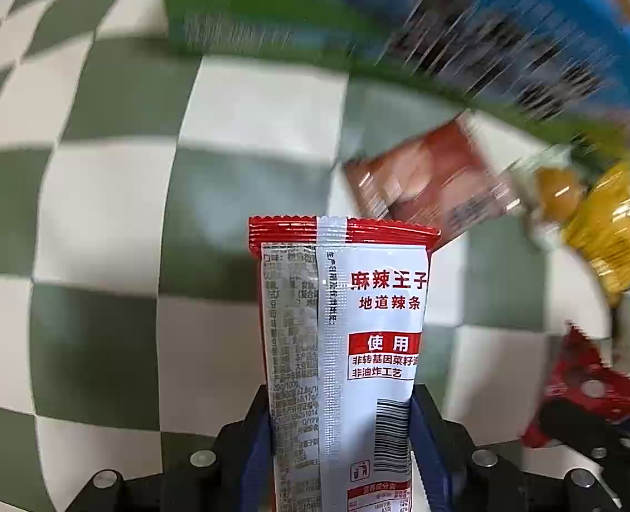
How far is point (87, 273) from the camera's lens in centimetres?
16.6

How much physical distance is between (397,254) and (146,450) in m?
0.174

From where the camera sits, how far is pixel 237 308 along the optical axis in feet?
0.582

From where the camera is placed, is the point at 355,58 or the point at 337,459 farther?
the point at 355,58

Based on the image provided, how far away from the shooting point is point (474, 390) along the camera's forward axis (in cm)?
19.0

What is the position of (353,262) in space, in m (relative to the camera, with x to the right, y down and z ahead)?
(0.011, 0.002, 0.101)

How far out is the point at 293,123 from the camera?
18.8 cm

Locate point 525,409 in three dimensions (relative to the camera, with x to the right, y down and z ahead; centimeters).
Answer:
(14.9, 10.5, 19.2)

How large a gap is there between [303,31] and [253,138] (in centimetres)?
6.9

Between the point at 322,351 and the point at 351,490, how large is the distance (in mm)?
56

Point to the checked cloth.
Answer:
[105, 237]

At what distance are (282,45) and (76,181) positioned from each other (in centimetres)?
13.9

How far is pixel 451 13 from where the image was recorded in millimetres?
108

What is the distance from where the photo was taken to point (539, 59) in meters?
0.117

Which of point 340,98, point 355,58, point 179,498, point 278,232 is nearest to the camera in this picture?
point 179,498

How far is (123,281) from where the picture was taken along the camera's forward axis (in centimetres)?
16.9

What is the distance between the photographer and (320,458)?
0.101 meters

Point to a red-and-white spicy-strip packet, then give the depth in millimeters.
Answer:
[338,371], 101 millimeters

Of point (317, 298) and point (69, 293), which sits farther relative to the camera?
point (69, 293)
